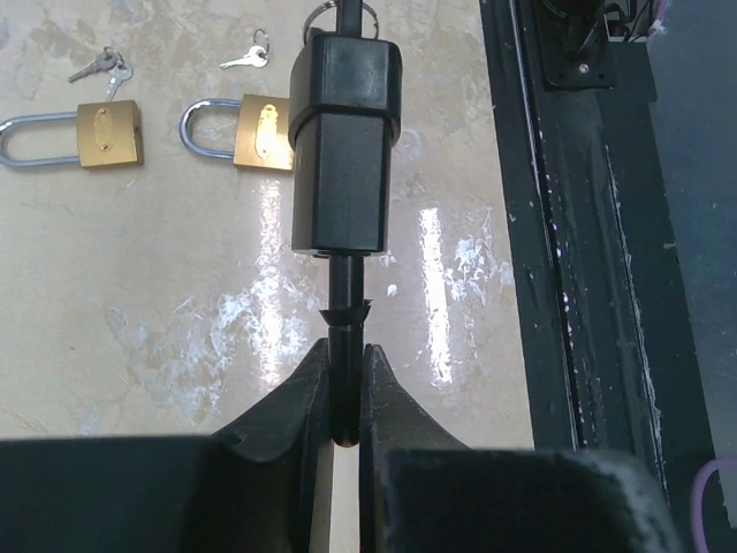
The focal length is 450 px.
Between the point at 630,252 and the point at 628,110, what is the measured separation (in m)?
0.14

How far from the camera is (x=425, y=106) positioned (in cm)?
41.6

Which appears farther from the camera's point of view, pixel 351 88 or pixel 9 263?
pixel 9 263

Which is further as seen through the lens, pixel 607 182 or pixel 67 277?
pixel 607 182

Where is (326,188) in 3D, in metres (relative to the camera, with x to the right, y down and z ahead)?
(-0.011, -0.021, 0.102)

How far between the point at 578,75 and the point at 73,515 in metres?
0.50

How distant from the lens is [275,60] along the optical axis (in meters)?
0.41

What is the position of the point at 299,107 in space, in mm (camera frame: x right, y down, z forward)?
(-18, -40, 103)

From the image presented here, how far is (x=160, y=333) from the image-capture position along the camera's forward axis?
0.35 m

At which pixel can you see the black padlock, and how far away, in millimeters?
(342, 138), 101 millimeters

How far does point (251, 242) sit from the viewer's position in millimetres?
374

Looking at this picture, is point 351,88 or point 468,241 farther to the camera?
point 468,241

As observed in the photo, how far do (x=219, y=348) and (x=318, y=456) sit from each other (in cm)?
28.9

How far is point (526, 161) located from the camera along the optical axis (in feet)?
1.36

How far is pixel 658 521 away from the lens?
0.102 ft

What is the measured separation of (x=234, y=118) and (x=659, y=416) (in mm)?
443

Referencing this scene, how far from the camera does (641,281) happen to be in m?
0.39

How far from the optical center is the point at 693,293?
39.4 cm
